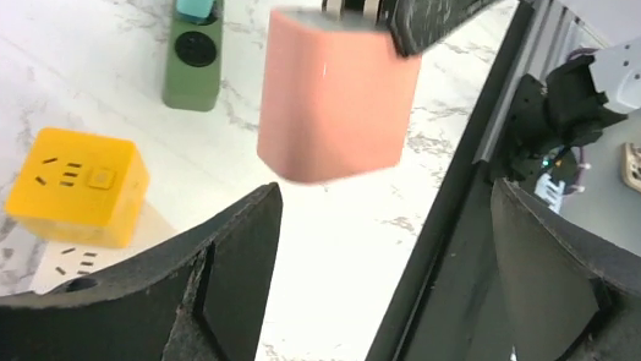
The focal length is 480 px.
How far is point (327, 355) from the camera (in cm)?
41.7
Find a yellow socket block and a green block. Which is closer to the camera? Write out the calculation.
Yellow socket block: pixel (80, 189), depth ≈ 29.4 cm
Green block: pixel (193, 61), depth ≈ 42.8 cm
Depths: 29.4 < 42.8
Closer to the camera: yellow socket block
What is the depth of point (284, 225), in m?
0.44
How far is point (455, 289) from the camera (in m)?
0.50
